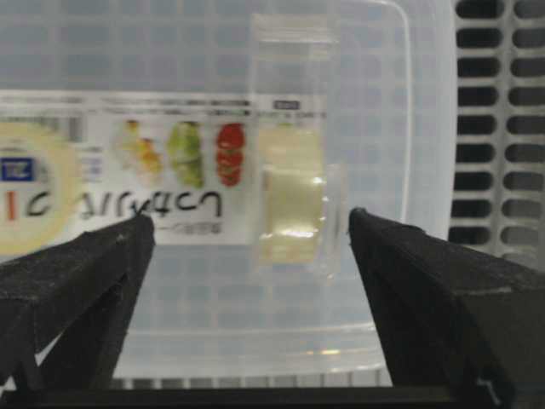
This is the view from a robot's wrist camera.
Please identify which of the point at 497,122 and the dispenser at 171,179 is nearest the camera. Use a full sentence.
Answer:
Between the dispenser at 171,179 and the point at 497,122, the nearer to the camera turns out to be the dispenser at 171,179.
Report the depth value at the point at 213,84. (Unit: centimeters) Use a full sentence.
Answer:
Seen from the camera, the point at 213,84 lies at a depth of 18.8 centimeters.
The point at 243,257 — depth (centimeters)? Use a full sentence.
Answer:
Seen from the camera, the point at 243,257 lies at a depth of 19.7 centimeters.
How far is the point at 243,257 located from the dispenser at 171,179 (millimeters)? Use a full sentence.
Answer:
Between the point at 243,257 and the dispenser at 171,179, the distance is 38 millimeters.
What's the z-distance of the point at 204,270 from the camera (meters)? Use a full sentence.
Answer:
The camera sees the point at 204,270 at a depth of 0.197 meters.
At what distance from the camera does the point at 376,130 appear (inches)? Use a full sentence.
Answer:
Along the camera's viewing axis, the point at 376,130 is 7.7 inches out.
